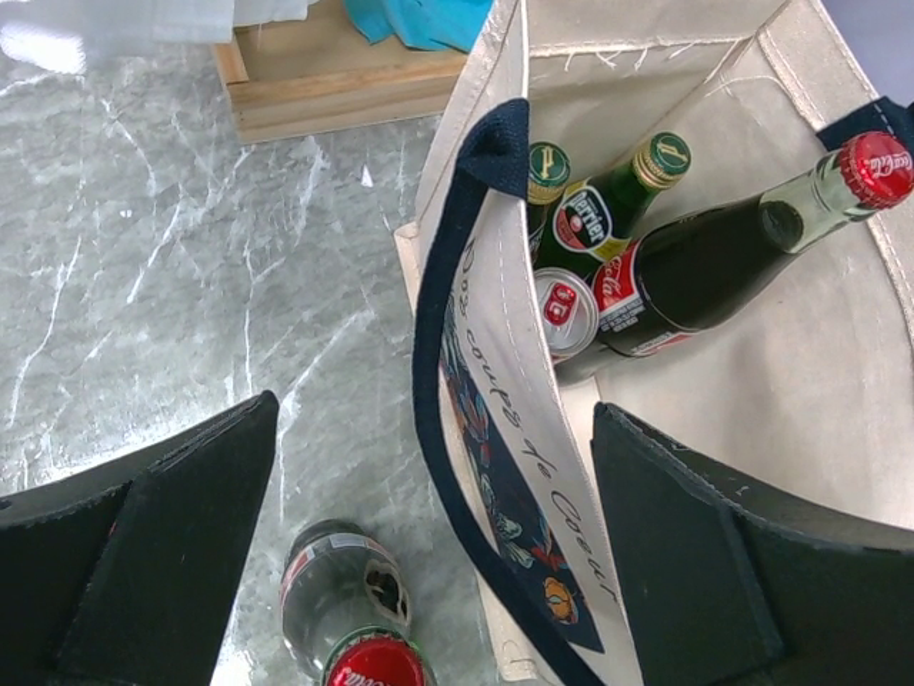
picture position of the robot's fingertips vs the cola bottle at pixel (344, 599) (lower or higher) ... Higher
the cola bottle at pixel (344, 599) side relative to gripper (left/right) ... Left
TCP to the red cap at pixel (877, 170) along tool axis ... 87 mm
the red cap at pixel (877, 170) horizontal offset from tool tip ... 149 mm to the right
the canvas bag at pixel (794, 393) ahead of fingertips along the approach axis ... 93 mm
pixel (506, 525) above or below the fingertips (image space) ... Below
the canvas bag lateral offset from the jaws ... 189 mm to the right
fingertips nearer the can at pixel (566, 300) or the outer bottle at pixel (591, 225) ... The can
